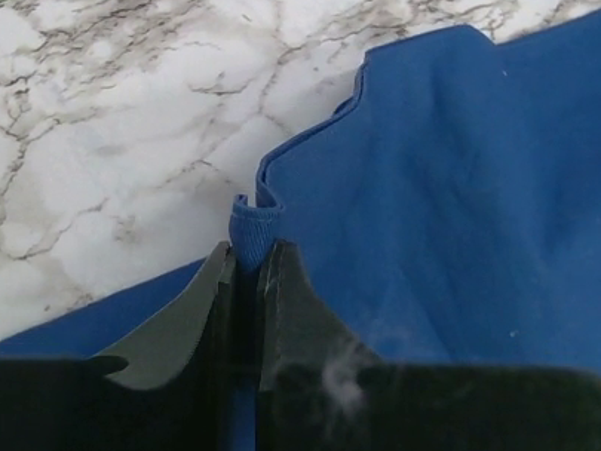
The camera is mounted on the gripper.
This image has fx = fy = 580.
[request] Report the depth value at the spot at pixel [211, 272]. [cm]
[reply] 11.9 cm
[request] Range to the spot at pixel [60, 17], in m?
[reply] 0.298 m
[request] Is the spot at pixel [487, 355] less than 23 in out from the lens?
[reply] yes
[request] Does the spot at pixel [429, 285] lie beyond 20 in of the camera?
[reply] no
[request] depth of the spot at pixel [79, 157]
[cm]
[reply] 29.5 cm
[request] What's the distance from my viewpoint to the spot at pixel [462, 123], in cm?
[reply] 28.6 cm
